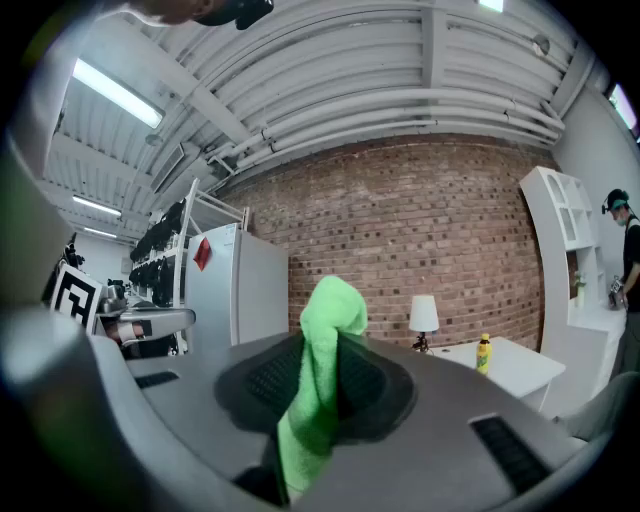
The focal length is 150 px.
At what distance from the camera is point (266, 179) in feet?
5.177

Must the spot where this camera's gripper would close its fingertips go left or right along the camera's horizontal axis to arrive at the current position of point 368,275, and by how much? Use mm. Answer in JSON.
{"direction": "right", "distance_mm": 338}

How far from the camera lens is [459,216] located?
892 millimetres

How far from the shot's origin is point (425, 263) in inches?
36.56

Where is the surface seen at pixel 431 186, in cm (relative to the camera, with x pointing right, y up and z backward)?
(88.5, 56.3, -99.8)

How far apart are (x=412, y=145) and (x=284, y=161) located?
1360 mm

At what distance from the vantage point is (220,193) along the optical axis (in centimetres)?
186.3

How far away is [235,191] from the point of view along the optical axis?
1.735m

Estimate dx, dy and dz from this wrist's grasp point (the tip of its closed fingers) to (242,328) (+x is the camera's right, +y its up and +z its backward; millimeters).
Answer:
(-396, -315, -567)

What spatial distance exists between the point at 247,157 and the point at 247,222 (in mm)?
735

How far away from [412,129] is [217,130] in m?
2.182

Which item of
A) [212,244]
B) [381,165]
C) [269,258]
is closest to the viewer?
[212,244]

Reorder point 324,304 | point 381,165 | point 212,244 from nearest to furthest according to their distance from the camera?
point 324,304 → point 212,244 → point 381,165

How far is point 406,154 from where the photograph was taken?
3.650 ft

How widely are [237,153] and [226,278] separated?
4.583 ft

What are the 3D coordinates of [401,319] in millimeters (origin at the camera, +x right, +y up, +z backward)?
(541, -430, -913)

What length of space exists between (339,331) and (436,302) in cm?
110.8

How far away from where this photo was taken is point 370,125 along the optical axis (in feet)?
3.624

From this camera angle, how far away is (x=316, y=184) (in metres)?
1.332

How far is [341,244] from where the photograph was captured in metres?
1.143

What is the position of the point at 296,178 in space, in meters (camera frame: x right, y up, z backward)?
(-0.258, 0.793, -1.429)

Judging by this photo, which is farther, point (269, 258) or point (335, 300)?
point (269, 258)

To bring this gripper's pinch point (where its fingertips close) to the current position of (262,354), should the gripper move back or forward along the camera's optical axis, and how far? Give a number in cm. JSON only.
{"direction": "back", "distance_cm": 4.5}

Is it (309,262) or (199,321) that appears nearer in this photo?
(199,321)

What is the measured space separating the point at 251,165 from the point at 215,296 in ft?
4.800

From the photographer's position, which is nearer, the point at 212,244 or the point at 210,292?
the point at 210,292

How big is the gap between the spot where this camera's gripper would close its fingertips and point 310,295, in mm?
1074
